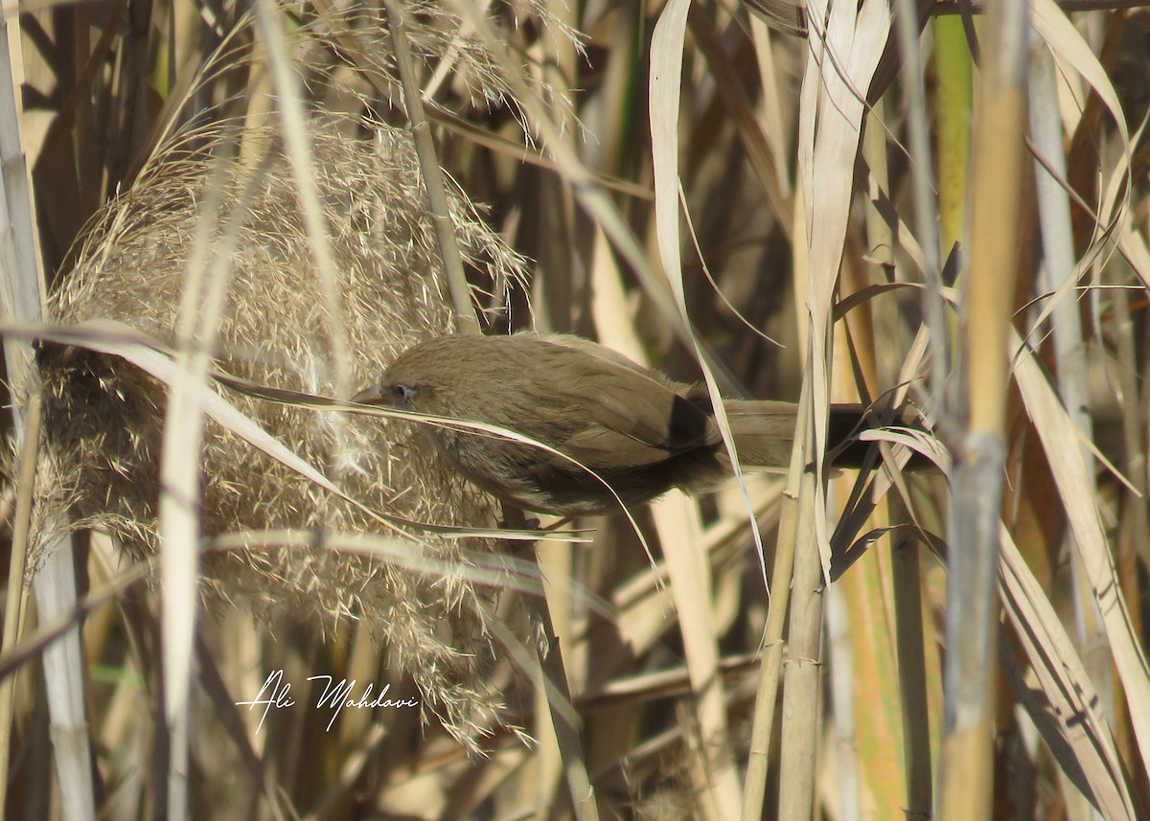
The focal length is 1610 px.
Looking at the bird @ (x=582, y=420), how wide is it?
4.1 centimeters
